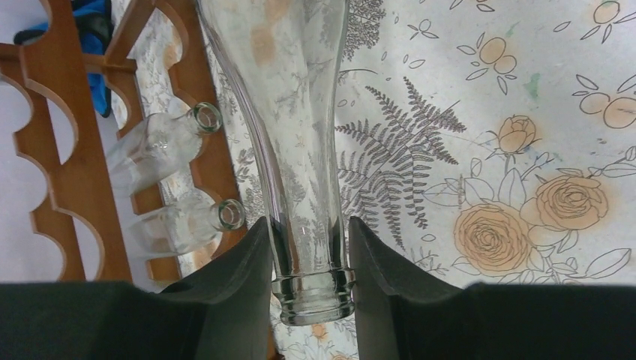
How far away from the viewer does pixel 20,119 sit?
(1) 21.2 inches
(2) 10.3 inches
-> 1
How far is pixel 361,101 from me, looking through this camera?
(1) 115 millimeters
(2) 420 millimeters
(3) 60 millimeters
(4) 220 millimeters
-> 4
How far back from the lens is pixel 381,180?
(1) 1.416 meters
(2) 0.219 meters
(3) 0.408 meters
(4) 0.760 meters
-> 2
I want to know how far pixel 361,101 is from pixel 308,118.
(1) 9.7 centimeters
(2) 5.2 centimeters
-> 1
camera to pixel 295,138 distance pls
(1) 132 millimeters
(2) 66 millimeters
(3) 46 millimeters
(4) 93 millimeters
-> 1
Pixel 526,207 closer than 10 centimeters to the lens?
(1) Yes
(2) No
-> 2
